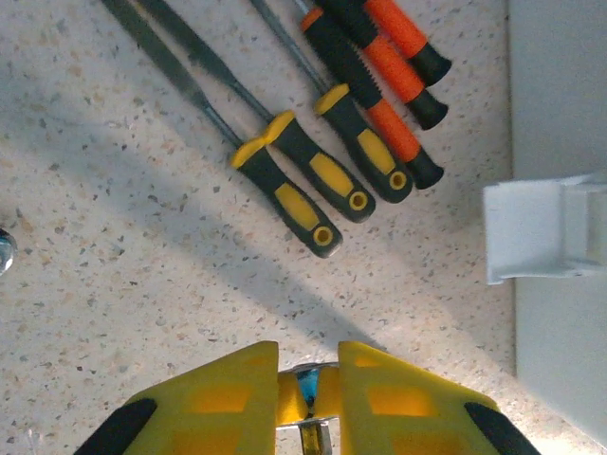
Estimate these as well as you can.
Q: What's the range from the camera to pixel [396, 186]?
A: Looks like 17.2 cm.
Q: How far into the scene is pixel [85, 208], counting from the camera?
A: 14.2 cm, roughly.
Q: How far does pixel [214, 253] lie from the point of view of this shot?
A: Its depth is about 16.1 cm.
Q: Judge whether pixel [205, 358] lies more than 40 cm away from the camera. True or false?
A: false
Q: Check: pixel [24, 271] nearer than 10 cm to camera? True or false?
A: false
